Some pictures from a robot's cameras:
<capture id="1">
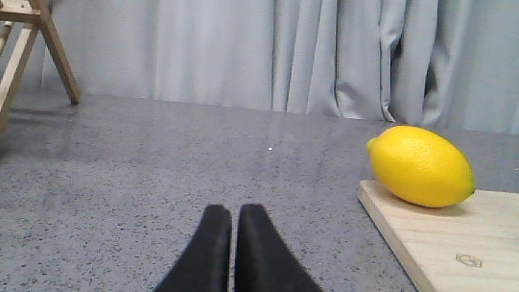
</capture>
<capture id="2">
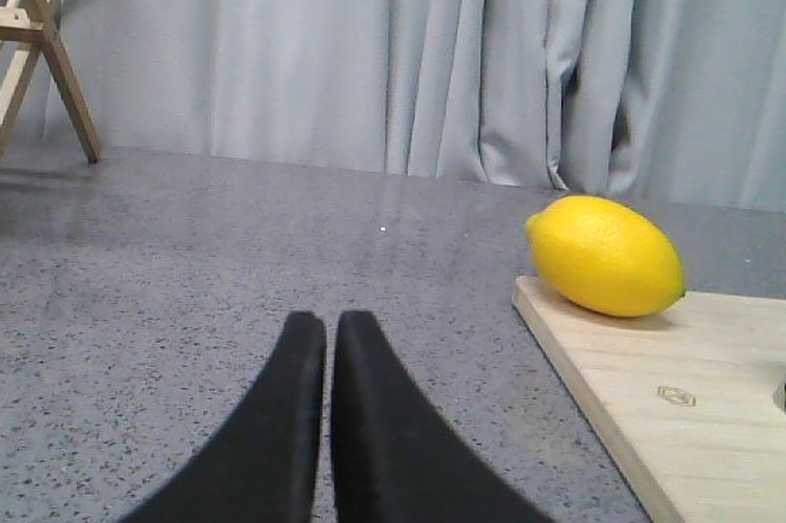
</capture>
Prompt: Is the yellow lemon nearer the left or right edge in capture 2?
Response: right

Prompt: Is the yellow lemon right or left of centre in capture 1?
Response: right

